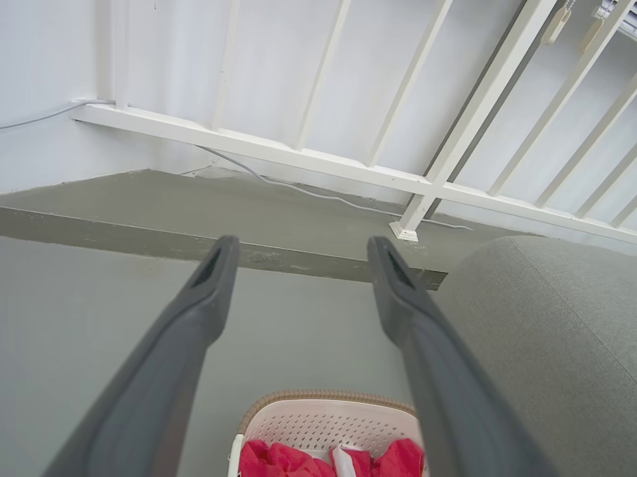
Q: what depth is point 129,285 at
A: approx. 60.7 cm
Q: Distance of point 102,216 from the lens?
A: approx. 62.0 cm
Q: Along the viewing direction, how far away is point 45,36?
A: approx. 47.3 cm
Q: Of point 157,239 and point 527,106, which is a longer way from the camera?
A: point 527,106
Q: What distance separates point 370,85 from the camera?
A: approx. 89.7 cm
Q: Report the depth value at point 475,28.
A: approx. 85.3 cm
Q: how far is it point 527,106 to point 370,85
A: approx. 47.2 cm
